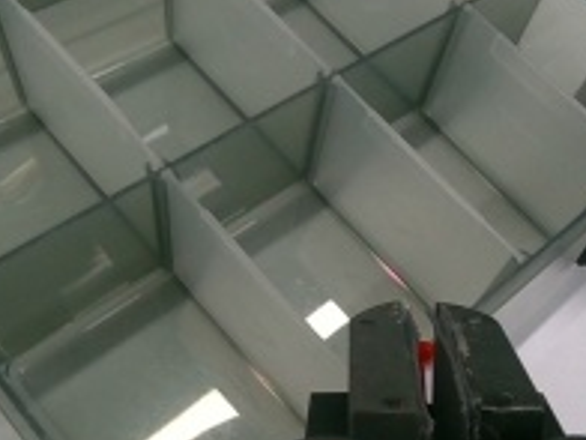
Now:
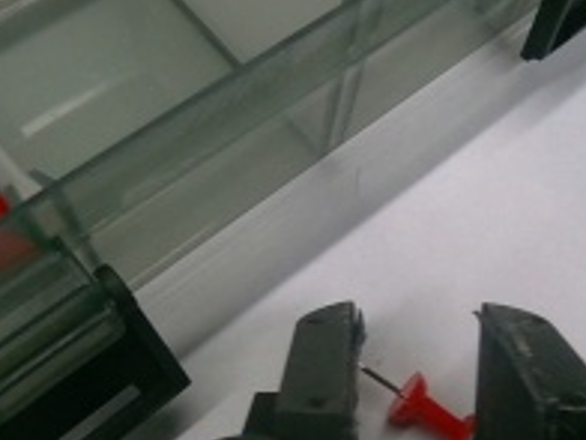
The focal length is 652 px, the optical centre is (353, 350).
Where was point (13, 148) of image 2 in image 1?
[253, 331]
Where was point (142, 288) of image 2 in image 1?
hidden
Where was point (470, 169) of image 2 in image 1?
[548, 340]
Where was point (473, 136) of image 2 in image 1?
[548, 317]
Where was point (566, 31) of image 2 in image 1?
out of view
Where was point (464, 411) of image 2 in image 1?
out of view
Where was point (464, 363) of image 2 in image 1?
out of view
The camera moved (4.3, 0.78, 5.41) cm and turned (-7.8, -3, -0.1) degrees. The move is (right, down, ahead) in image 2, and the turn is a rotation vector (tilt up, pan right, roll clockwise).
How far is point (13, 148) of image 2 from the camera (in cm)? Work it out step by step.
Same point in image 1: (253, 331)
Lens distortion: small
Without the rotation = (253, 331) rotated by (7.8, 3, 0.1) degrees = (287, 242)
Disparity in x = 287 − 13 = 274 px
Pixels from centre = 287 − 353 = -66 px
Depth = (focal length × move right − pixels from centre × move ahead) / disparity = (652 × 4.3 − (-66) × 5.41) / 274 = (2803.6 − (-357.06)) / 274 = 3160.66 / 274 = 11.5 cm
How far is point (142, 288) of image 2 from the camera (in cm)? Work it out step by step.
Same point in image 1: hidden, so can't triangulate
Depth ≈ 11.1 cm
